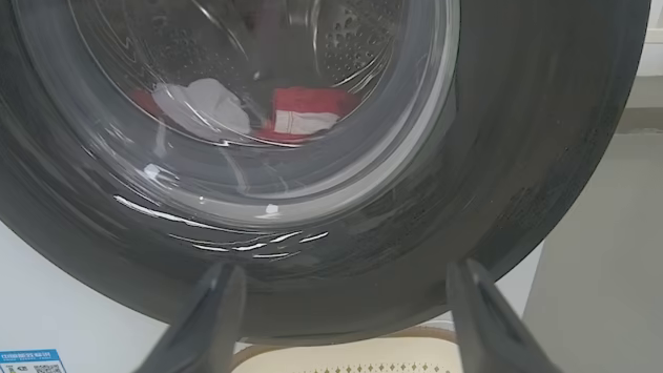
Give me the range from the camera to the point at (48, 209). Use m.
It's 0.408 metres away.

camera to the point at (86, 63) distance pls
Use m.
I'd say 0.432 metres.

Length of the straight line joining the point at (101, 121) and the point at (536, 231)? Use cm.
That's roughly 35.2 centimetres.

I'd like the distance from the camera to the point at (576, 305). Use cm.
The point at (576, 305) sits about 77.0 centimetres away.

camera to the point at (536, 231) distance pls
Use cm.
I'd say 33.1 centimetres.

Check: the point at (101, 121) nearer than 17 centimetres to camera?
No.

